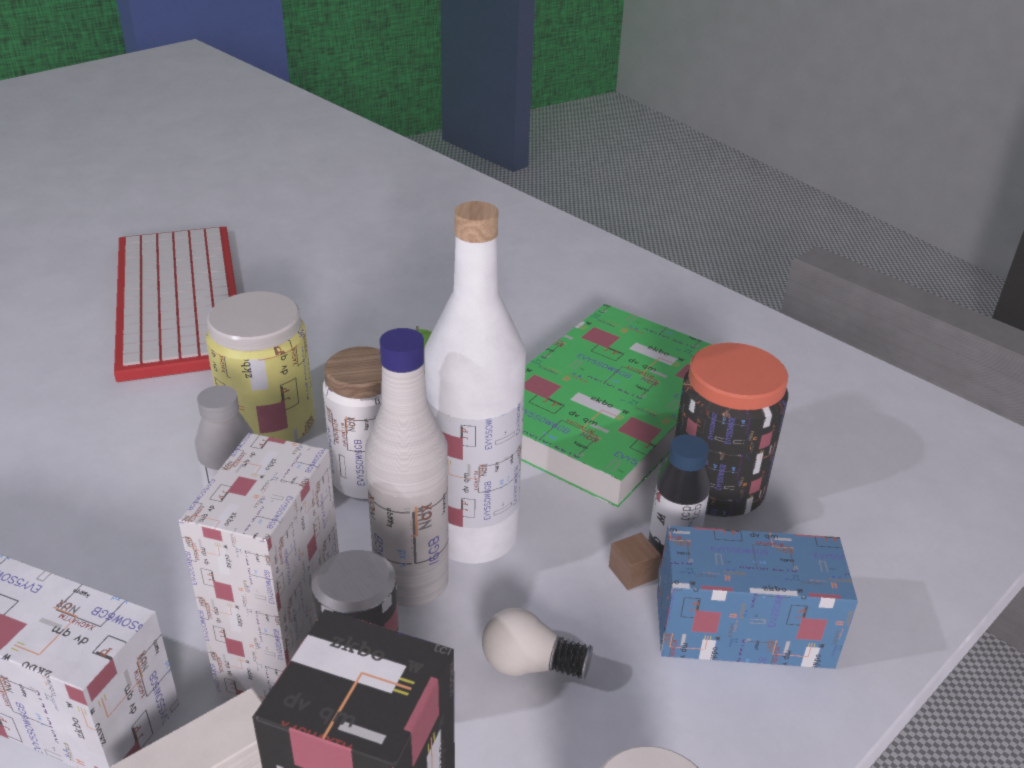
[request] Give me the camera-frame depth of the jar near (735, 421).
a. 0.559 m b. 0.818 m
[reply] b
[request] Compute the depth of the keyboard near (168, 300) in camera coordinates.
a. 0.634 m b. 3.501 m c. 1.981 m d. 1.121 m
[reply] d
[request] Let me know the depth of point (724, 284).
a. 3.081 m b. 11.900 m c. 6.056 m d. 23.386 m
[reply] a
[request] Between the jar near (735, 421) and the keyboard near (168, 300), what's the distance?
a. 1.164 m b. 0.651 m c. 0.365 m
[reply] b
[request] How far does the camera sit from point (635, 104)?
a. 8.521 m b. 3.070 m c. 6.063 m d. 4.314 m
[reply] d
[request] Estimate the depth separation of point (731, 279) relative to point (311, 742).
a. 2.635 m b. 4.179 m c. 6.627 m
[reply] a
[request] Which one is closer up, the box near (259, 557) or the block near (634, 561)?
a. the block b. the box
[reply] b
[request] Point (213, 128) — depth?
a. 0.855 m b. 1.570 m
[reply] b
